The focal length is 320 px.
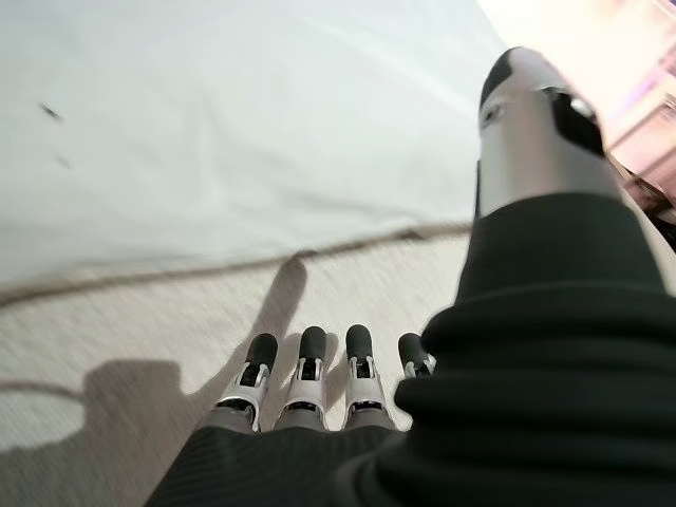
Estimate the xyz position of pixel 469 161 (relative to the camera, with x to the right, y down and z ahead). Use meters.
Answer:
(0.108, -0.082, 0.267)

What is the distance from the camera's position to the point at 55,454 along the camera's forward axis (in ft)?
0.481

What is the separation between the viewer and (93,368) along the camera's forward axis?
15.5 centimetres

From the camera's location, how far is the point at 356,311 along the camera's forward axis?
203 mm

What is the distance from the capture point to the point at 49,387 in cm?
14.9

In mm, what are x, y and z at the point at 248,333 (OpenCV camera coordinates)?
(-48, 39, 178)

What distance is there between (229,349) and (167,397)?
37mm

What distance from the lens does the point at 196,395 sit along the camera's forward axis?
6.67 inches

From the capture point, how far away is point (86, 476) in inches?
5.87

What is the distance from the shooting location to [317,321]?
192mm

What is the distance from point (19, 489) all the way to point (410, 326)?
0.689 ft

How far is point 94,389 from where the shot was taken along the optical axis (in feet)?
0.509

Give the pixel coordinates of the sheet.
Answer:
(169, 180)
